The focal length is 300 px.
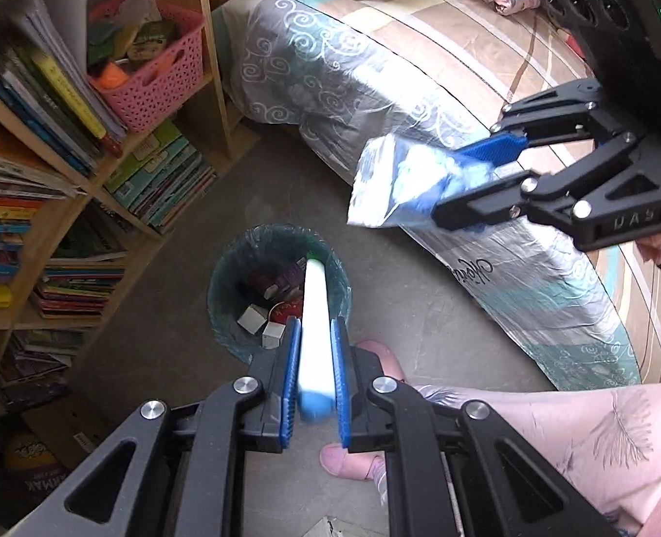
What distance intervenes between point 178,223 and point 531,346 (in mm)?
1035

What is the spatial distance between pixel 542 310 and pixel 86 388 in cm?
117.3

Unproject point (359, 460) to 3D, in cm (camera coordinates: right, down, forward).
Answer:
(8.1, 48.9, 65.7)

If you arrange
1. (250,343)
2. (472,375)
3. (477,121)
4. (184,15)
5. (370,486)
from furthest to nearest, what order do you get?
(472,375), (370,486), (250,343), (477,121), (184,15)

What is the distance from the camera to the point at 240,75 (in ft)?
1.64

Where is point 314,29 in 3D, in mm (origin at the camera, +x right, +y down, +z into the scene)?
(-21, -389, 380)

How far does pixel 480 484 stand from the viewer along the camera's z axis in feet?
0.16

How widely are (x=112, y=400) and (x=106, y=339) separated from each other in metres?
0.17

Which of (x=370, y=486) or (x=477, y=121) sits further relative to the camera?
(x=370, y=486)

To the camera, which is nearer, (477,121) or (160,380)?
(477,121)

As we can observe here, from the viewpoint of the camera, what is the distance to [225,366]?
27.07 inches

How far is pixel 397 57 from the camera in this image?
0.39m

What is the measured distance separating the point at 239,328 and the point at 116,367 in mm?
411

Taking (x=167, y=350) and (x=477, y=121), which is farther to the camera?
(x=167, y=350)

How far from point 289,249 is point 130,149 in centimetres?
33.6

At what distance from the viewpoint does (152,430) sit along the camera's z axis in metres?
0.06

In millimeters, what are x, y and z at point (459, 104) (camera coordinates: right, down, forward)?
(207, -256, 396)

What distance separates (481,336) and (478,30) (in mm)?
843

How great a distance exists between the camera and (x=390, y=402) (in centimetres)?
7.4

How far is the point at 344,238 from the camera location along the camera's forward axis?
80.3 centimetres

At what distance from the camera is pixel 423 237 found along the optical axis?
676 mm

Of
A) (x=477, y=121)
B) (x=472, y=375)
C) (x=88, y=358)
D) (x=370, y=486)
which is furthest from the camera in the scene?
(x=472, y=375)

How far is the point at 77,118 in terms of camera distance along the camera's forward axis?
244 mm
